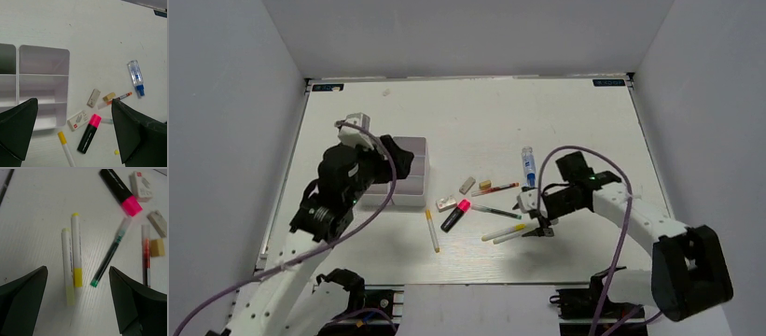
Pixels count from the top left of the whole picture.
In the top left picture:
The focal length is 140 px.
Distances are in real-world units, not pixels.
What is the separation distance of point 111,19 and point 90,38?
14.8 centimetres

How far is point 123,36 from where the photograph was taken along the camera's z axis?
57.3cm

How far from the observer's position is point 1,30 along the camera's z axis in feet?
1.226

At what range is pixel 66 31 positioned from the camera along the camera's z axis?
0.462 m

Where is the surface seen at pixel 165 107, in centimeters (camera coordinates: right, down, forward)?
(30.9, 9.0, 54.9)

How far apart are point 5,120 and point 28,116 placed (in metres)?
0.038

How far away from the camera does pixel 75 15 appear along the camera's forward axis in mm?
497

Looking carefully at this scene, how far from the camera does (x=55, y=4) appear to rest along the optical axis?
18.72 inches

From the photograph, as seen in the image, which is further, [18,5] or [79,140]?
[18,5]

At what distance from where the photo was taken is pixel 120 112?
0.117 metres

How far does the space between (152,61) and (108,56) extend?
0.221 m

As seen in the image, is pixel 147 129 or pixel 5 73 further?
pixel 5 73

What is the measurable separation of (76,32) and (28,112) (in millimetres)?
404

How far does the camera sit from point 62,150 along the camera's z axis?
349 millimetres

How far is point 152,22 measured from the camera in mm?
695

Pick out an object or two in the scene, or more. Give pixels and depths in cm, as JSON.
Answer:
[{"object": "blue-labelled tube", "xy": [135, 75], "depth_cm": 50.2}]

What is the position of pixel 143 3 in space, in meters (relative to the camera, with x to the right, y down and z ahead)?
(0.303, -0.400, 0.728)

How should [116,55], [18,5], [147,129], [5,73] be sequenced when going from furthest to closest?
[116,55] > [18,5] > [5,73] > [147,129]
